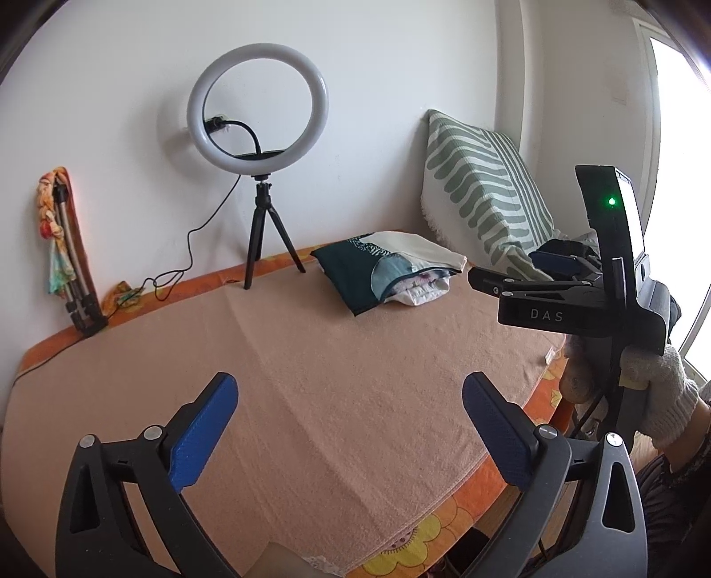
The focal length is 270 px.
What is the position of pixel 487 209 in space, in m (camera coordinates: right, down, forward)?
(0.380, -0.242, 0.669)

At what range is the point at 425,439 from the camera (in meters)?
0.254

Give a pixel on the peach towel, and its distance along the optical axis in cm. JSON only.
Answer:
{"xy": [310, 378], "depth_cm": 32.2}

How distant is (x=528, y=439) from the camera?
60mm

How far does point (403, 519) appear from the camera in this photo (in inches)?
7.10

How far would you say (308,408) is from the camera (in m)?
0.284

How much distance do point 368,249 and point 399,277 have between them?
0.361 feet

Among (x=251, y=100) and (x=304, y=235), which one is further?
(x=304, y=235)

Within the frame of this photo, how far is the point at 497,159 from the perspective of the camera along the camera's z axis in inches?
30.59

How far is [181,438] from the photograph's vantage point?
0.063m

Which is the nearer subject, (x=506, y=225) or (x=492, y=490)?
(x=492, y=490)

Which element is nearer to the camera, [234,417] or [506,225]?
[234,417]

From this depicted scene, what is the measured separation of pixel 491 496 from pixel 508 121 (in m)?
1.298

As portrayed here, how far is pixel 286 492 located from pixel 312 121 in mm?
509

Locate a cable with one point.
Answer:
(191, 262)

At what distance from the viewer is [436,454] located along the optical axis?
0.238m

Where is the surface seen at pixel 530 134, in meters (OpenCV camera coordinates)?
(0.832, -0.747, 0.895)

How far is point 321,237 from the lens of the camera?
2.295ft

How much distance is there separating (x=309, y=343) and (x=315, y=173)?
42.1 cm
